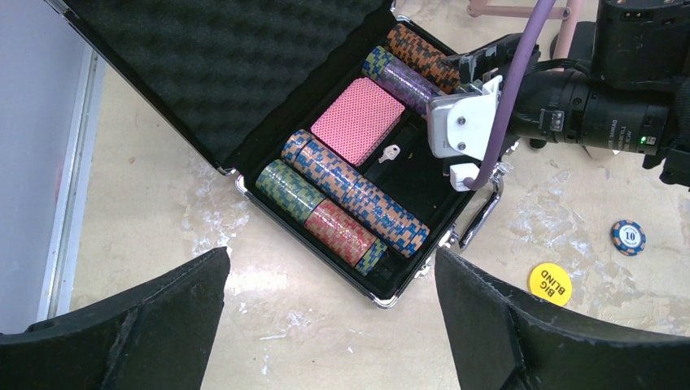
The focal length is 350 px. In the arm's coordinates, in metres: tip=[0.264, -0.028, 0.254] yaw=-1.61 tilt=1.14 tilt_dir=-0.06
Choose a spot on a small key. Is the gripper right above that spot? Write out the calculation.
Small key: at (391, 150)
Where the gripper would land: (327, 286)
Error right in the picture ~ 0.072 m
Error up in the picture ~ 0.157 m
Picture right, in the arm's axes = (cos(yaw), sin(yaw)) = (cos(-1.61), sin(-1.61)) = (-0.039, -0.999)
Picture up, in the arm's axes = (-sin(yaw), cos(yaw)) = (0.999, -0.039)
Move = error right * picture right + error up * picture up = 0.072 * (-0.039, -0.999) + 0.157 * (0.999, -0.039) = (0.154, -0.078) m
Goal = tip + move = (0.264, -0.028) + (0.154, -0.078) = (0.418, -0.106) m
Length of the move = sqrt(0.154**2 + (-0.078)**2) = 0.173 m
Lined up (within 0.02 m)? 0.173 >= 0.02, so no
